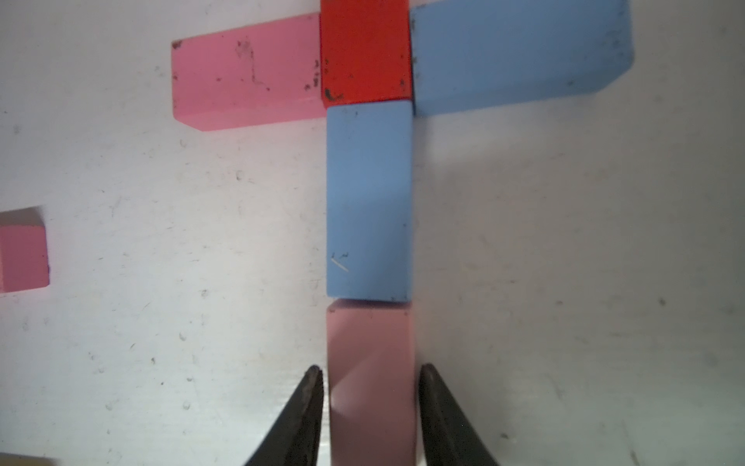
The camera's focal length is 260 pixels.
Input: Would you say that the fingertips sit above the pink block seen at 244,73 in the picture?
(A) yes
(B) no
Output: (B)
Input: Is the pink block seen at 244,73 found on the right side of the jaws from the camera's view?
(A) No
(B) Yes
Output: (A)
